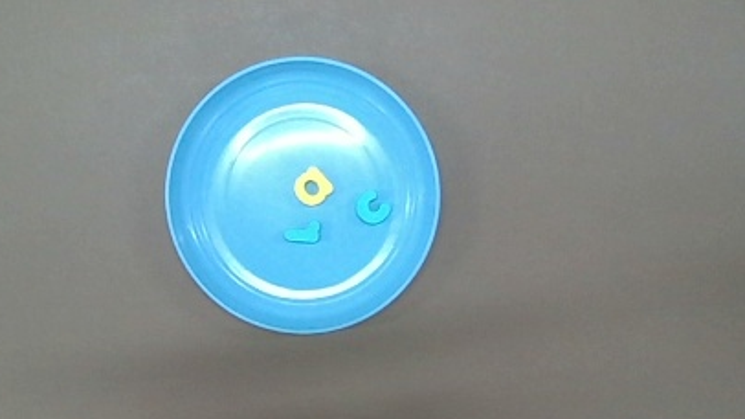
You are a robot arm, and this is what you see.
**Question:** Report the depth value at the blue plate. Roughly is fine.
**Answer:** Roughly 53cm.

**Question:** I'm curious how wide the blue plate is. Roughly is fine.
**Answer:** Roughly 20cm.

